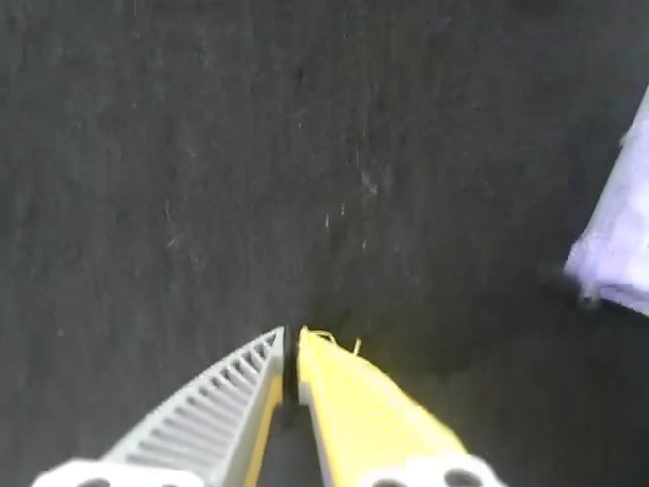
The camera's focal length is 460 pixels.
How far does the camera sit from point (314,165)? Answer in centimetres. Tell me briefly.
In this image, the depth of point (314,165) is roughly 16.3 centimetres.
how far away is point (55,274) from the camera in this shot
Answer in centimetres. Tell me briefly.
Point (55,274) lies at roughly 16.6 centimetres from the camera.
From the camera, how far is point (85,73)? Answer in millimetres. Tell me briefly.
The camera is separated from point (85,73) by 174 millimetres.
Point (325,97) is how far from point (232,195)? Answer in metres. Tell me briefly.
Measured point to point, point (232,195) and point (325,97) are 0.048 metres apart.
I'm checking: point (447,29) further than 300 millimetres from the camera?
No
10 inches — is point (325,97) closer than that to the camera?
Yes
